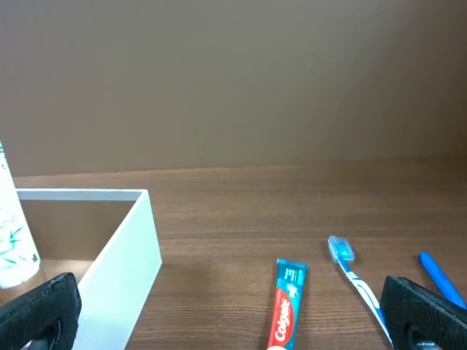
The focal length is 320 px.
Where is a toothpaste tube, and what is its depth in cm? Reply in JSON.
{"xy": [292, 270], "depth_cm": 34.8}
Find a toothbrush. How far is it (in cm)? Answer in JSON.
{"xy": [341, 252], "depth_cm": 37.3}
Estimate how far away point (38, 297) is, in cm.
7.5
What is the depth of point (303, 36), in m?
0.53
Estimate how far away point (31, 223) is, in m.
0.37
